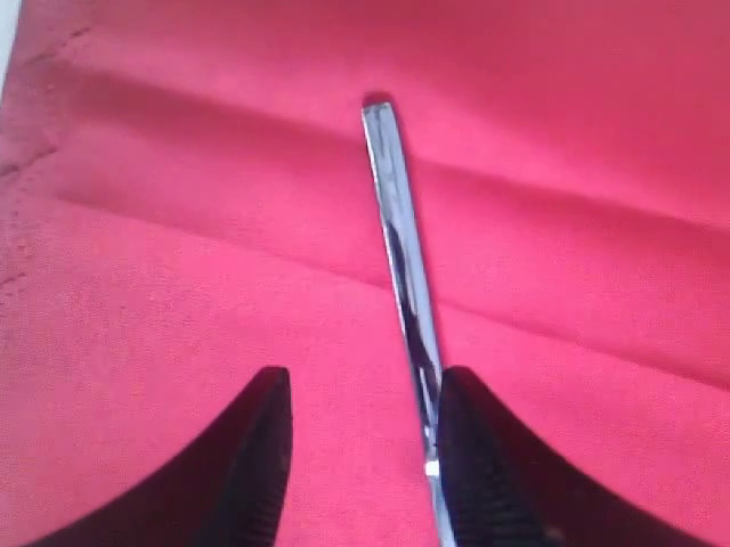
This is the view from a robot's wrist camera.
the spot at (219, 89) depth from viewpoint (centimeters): 17.6
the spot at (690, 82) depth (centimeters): 18.0
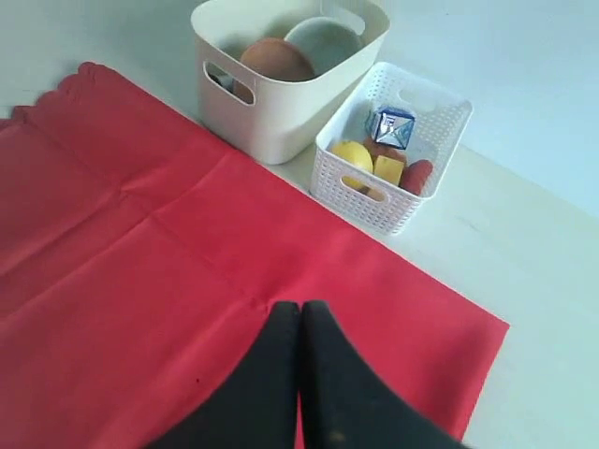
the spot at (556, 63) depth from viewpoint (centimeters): 56.1
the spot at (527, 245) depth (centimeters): 59.8
